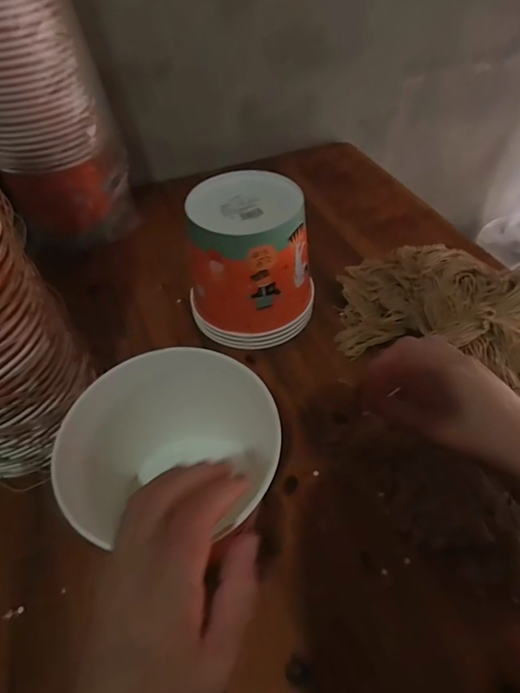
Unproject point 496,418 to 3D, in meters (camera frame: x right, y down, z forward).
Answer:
(0.160, 0.049, 0.279)

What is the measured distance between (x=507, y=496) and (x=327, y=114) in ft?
2.497

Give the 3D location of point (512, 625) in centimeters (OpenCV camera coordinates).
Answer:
(20.2, 22.3, 33.1)

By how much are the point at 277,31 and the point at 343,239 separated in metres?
0.377

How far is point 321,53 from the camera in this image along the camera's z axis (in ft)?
2.415

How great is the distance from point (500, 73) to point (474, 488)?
96.1cm

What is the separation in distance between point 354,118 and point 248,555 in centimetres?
88.8

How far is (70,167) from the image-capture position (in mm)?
556

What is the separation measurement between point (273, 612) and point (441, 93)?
102.3 centimetres

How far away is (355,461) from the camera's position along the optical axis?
1.379ft

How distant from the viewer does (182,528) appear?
7.95 inches

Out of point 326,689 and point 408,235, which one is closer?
point 326,689

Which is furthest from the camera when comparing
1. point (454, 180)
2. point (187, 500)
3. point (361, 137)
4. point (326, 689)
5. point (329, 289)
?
point (454, 180)

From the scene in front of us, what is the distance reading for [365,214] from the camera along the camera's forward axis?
2.267 ft

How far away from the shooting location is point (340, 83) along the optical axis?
78.5 cm

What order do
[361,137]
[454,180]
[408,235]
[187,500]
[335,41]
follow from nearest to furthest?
[187,500] < [408,235] < [335,41] < [361,137] < [454,180]

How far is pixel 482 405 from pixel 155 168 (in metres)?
0.721

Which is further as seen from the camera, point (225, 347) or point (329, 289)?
point (329, 289)

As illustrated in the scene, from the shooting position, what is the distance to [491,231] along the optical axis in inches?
44.99

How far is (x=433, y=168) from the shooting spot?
1.042 metres

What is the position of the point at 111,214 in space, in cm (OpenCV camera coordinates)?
(-24.1, -21.5, 67.2)

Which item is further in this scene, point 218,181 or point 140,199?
point 140,199

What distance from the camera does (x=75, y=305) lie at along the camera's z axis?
0.541m
